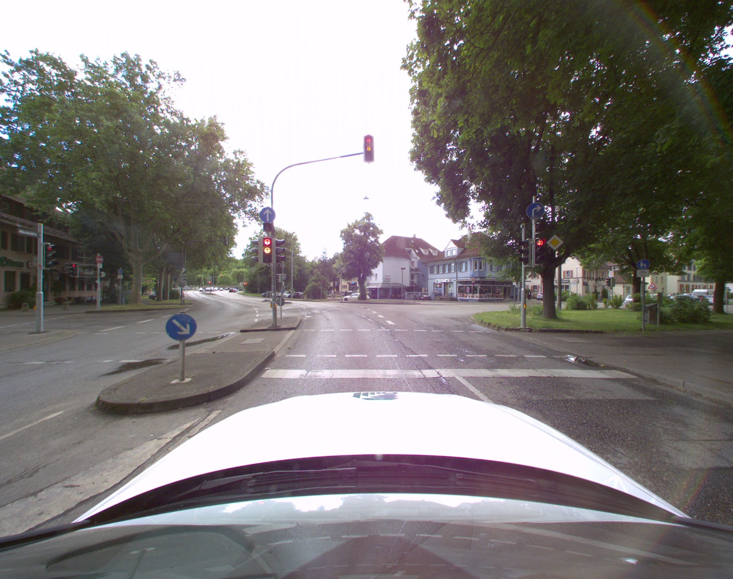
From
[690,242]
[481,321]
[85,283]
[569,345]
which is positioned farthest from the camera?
[85,283]

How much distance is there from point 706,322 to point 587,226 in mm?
9326

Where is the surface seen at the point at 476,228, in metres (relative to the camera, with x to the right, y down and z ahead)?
(6.35, -3.59, 16.69)

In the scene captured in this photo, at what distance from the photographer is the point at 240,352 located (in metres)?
6.08

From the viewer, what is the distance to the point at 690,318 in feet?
47.3

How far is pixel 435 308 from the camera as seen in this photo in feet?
82.1

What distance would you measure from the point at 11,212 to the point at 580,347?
128ft

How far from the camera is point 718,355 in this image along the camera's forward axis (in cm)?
661

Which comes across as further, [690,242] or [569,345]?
[690,242]

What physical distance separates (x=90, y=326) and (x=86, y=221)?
64.1 ft

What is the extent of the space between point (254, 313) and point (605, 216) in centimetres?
2026

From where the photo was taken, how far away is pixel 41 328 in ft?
41.1

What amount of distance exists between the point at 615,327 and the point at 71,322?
86.8 ft

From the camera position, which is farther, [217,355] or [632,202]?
[632,202]

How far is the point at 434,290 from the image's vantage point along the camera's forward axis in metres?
53.1

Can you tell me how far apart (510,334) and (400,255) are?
49456mm

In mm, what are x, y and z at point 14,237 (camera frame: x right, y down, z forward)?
(-27985, -3875, 21472)

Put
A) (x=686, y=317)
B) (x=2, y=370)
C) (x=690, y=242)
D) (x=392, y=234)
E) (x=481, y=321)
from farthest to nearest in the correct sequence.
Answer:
(x=392, y=234), (x=690, y=242), (x=686, y=317), (x=481, y=321), (x=2, y=370)

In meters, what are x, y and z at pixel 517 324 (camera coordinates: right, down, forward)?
(6.00, 1.50, 11.25)

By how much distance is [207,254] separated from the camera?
1437 inches

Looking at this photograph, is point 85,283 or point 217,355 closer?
point 217,355

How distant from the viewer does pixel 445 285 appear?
50.4 metres

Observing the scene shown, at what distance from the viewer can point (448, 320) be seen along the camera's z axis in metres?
14.5
